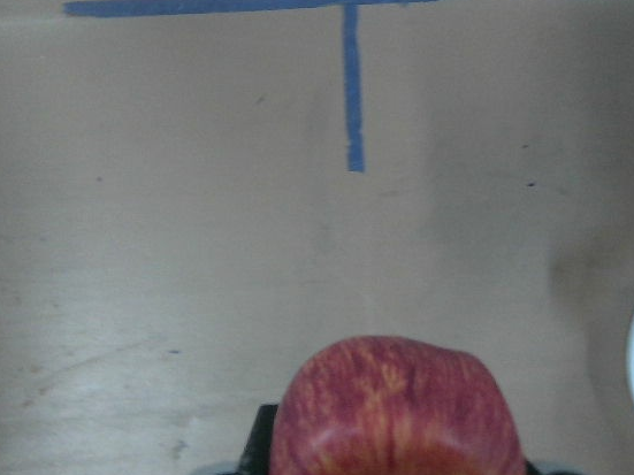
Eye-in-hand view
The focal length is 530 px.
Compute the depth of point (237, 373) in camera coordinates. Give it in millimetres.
326 mm.
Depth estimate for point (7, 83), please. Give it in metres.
0.311 m.
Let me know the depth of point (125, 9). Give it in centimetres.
31.1 cm.
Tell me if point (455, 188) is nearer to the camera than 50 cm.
Yes.
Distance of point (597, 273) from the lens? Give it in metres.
0.331 m.
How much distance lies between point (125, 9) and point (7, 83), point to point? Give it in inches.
3.2 in.
